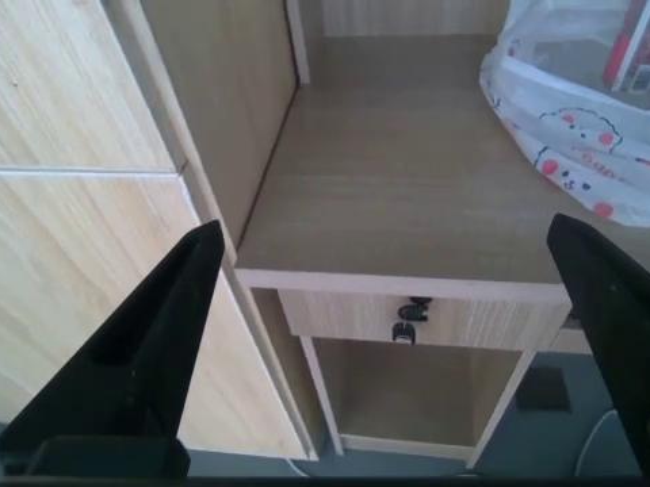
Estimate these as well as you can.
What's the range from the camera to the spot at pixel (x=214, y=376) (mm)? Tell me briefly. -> In this image, the depth of the spot at pixel (x=214, y=376) is roughly 615 millimetres.
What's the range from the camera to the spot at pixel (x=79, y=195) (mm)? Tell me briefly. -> In this image, the depth of the spot at pixel (x=79, y=195) is roughly 371 millimetres.
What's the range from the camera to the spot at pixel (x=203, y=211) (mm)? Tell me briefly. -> In this image, the depth of the spot at pixel (x=203, y=211) is roughly 378 millimetres.
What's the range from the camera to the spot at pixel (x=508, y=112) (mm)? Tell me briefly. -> In this image, the depth of the spot at pixel (x=508, y=112) is roughly 466 millimetres.
